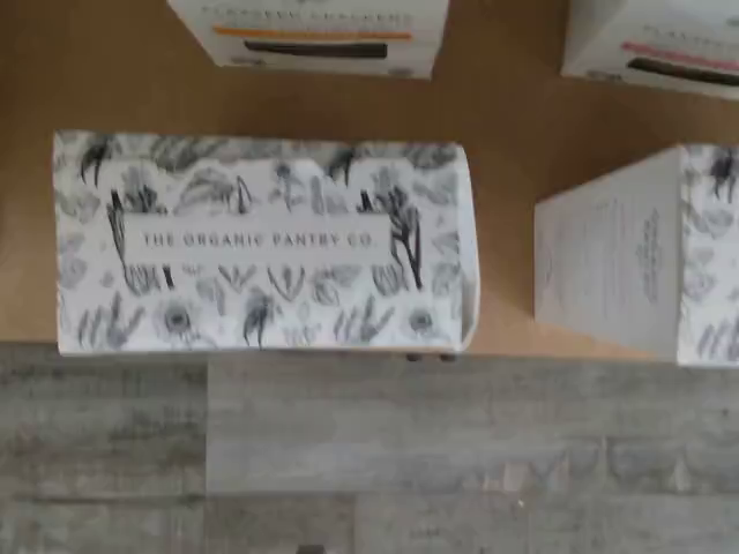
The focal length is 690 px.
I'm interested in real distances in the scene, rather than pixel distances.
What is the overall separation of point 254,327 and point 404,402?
27.2 centimetres

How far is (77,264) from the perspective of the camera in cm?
20.3

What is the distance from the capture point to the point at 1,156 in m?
0.386

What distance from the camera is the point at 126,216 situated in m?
0.201

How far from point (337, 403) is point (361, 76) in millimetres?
208

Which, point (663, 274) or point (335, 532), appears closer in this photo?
point (663, 274)

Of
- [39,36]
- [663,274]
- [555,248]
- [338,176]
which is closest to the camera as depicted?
[338,176]

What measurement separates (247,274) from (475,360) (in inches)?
11.30

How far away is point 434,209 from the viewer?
0.197 m

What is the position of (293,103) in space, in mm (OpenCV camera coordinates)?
(-48, -104, 388)

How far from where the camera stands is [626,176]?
251 millimetres

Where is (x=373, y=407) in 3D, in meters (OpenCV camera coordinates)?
(-0.004, 0.079, 0.462)

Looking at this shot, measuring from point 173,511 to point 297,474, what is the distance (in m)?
0.084

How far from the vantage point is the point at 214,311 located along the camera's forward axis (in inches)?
7.97

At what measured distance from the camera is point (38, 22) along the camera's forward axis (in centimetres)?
38.6

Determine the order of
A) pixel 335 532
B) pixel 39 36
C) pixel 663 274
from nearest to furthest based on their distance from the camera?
pixel 663 274 < pixel 39 36 < pixel 335 532

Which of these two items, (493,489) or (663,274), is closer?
(663,274)

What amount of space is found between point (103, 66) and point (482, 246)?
0.761 feet

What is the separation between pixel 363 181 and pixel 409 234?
0.020 m

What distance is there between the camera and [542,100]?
392 millimetres

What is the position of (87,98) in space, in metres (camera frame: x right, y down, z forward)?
(-0.161, -0.105, 0.386)

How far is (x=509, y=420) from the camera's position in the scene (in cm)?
46.3

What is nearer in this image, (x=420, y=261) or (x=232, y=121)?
(x=420, y=261)
